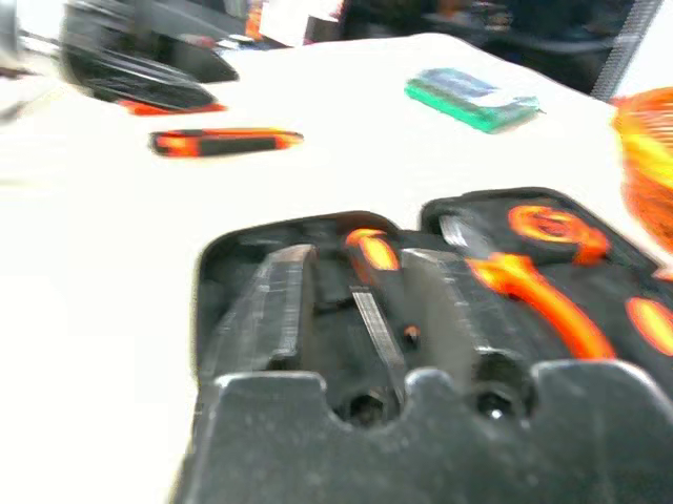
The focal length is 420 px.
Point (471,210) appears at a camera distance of 0.29 m.
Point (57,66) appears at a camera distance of 0.30 m.
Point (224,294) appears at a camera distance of 0.24 m.
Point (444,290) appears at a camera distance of 0.08 m.
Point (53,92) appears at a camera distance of 0.46 m.
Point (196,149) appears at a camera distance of 0.37 m.
